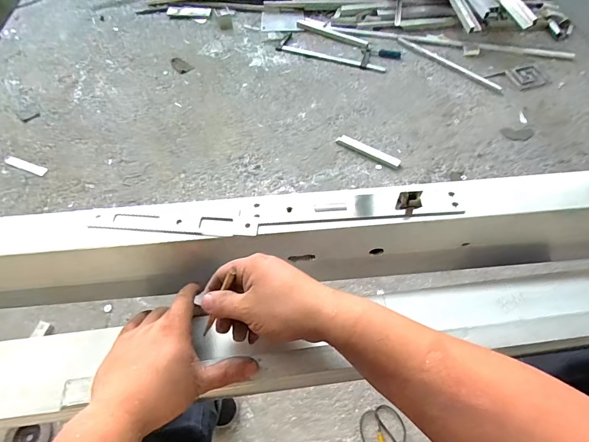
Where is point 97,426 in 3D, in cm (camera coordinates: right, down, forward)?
(-15.5, 16.1, 28.7)

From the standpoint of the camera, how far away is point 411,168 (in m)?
1.235

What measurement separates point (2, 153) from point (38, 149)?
0.428 feet

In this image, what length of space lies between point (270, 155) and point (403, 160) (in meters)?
0.458

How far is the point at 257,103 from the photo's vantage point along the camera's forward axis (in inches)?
57.26

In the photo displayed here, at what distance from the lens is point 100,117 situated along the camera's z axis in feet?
4.707

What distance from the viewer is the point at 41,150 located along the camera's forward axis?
1.341 metres

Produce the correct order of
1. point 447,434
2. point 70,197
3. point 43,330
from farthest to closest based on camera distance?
point 70,197 > point 43,330 > point 447,434

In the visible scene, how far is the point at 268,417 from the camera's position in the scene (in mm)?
815

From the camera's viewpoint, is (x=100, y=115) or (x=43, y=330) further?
(x=100, y=115)

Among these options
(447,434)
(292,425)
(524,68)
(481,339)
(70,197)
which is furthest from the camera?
(524,68)

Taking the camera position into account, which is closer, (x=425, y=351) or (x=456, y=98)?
(x=425, y=351)

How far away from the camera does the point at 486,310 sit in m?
0.417

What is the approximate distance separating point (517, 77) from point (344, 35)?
793 millimetres

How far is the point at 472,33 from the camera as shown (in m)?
1.720

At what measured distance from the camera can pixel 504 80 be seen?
158.4 cm

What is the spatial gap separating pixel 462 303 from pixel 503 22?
1914mm

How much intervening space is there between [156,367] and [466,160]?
1.231 meters

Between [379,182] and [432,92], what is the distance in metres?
0.577

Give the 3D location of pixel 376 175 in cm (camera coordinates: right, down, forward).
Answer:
(27.3, -15.2, 121.7)

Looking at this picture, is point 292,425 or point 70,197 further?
point 70,197

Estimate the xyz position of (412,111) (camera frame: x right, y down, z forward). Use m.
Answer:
(0.461, -0.428, 1.430)

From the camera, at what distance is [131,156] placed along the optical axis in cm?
130.4
